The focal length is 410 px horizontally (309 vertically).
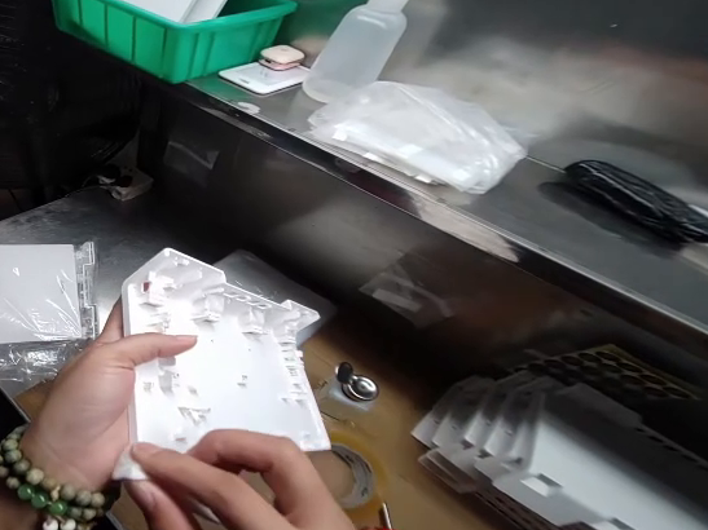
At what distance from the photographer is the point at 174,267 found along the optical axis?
0.815 ft

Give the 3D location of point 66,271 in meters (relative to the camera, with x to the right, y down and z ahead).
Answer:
(-0.419, 0.017, 0.523)

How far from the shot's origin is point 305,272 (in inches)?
31.08

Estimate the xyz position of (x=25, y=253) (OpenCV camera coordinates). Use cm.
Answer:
(-48.6, -2.1, 50.1)

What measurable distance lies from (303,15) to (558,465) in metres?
0.69

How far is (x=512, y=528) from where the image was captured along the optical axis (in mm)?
640

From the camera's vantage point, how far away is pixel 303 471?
17.9 centimetres

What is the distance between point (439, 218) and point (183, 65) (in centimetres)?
31.3

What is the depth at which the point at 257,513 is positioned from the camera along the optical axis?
0.16 m

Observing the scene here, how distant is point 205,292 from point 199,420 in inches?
4.47

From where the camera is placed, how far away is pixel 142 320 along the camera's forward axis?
0.739 ft

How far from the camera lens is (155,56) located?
0.36 m

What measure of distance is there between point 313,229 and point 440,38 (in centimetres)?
41.9

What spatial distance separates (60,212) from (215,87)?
1.565 ft

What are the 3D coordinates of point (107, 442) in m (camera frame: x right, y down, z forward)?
(-0.109, 0.115, 0.169)

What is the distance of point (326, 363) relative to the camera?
70.4 cm

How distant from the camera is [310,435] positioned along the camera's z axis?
35.8 cm

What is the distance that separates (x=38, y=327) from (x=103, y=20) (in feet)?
1.61
